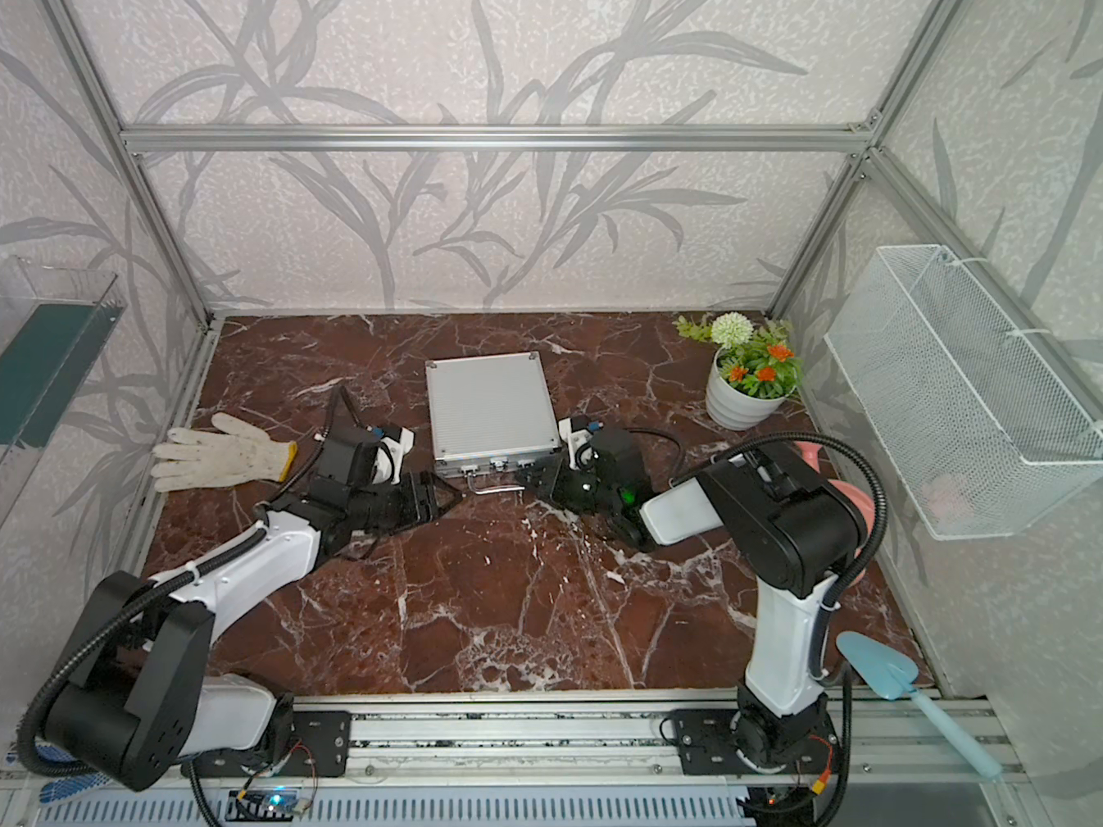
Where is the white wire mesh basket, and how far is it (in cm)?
(1001, 456), 61.9 cm
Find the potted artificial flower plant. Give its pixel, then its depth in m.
(755, 370), 0.938 m
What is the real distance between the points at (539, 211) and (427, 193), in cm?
20.7
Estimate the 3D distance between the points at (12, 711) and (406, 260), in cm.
89.5
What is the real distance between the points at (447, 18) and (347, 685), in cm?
92.3
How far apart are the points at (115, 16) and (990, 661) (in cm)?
144.8
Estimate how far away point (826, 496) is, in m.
0.556
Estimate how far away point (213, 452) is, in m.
1.029
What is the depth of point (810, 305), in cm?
117.5
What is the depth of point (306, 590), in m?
0.878
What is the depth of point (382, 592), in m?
0.875
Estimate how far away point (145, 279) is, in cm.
107.7
